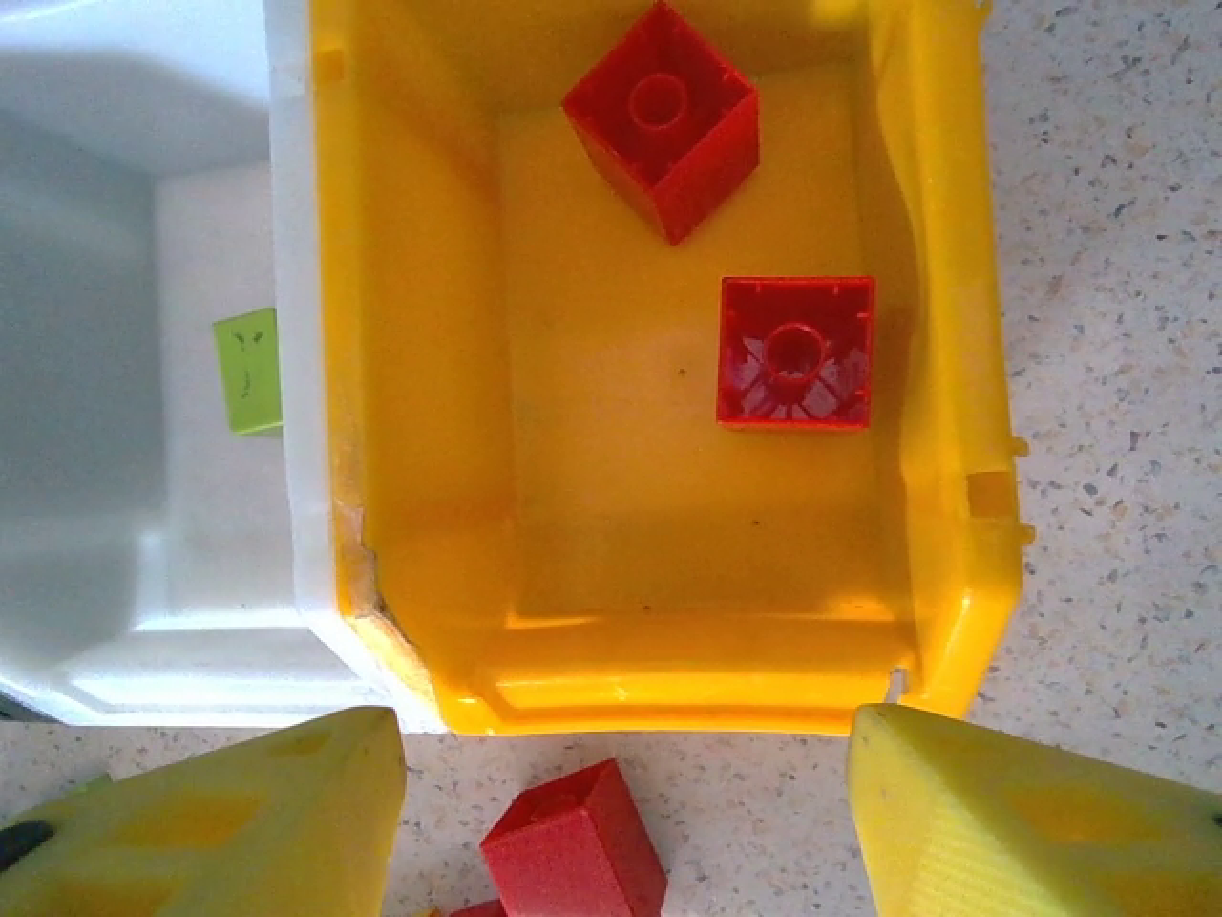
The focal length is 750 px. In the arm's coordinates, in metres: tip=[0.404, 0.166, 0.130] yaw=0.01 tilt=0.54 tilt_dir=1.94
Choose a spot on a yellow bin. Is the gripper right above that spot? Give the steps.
Yellow bin: at (946, 383)
Where the gripper would land: (697, 631)
Offset right in the picture ≈ 0.046 m
Offset up in the picture ≈ 0.050 m
Picture right, in the arm's axes = (cos(yaw), sin(yaw)) = (cos(0.01), sin(0.01)) = (1.000, 0.010)
Picture up, in the arm's axes = (-sin(yaw), cos(yaw)) = (-0.010, 1.000)
Move = offset right · picture right + offset up · picture up = 0.046 · (1.000, 0.010) + 0.050 · (-0.010, 1.000) = (0.045, 0.050) m
Target = tip + move = (0.404, 0.166) + (0.045, 0.050) = (0.449, 0.216) m
Length of the move = √(0.045² + 0.050²) = 0.067 m
Lined up (within 0.02 m)? 0.067 ≥ 0.02, so no
